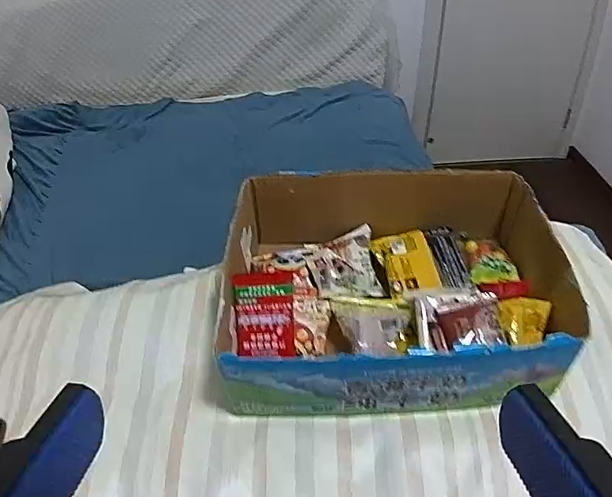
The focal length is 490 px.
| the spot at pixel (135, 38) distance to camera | 148cm. |
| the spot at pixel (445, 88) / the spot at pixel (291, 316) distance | 172cm. |
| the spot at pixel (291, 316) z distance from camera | 45cm. |
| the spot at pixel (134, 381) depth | 46cm. |
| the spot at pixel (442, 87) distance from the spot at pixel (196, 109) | 102cm. |
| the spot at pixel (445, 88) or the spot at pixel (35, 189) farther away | The spot at pixel (445, 88). |
